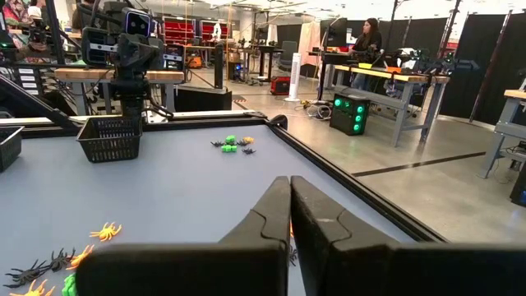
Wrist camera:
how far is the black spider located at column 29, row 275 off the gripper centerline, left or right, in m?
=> left: 0.247 m
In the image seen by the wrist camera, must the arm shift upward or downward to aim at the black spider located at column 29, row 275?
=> down
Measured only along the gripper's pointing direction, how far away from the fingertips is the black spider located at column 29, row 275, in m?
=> roughly 0.111 m
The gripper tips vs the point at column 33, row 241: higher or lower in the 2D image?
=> higher
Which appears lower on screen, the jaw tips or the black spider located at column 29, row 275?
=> the black spider located at column 29, row 275
